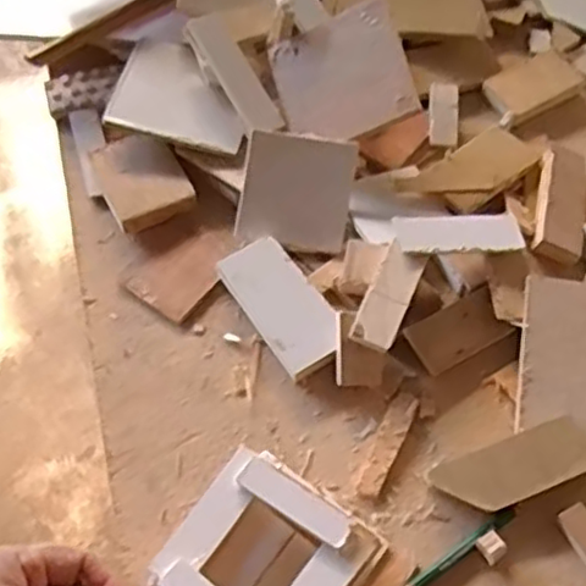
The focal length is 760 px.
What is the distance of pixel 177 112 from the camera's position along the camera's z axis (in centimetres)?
60.8

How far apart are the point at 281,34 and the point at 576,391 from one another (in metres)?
0.353

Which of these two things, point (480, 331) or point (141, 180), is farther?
point (141, 180)

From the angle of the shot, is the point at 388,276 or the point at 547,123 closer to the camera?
the point at 388,276

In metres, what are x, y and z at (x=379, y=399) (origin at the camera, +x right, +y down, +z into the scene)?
(0.058, 0.071, 0.504)

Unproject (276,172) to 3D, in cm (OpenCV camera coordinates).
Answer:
(-1.2, -8.9, 57.4)

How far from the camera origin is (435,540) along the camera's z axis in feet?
1.509

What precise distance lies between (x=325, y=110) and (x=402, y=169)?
7.4 cm

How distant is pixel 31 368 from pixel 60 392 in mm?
97

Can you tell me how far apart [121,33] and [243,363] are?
12.54 inches

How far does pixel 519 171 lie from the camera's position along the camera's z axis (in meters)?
0.588

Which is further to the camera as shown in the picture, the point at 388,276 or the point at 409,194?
the point at 409,194

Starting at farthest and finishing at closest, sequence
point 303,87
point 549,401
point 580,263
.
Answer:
point 303,87, point 580,263, point 549,401

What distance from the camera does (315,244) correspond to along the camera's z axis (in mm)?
568

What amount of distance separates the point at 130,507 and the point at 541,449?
260 mm

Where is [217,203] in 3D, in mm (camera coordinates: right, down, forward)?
(-56, -67, 584)

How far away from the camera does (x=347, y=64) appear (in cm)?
58.4

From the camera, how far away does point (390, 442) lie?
48.8 centimetres

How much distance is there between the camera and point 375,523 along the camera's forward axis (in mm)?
466

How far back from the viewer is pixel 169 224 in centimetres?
58.7

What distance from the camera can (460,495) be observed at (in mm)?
458

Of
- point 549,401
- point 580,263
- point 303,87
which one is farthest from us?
point 303,87

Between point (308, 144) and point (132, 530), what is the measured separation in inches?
11.64
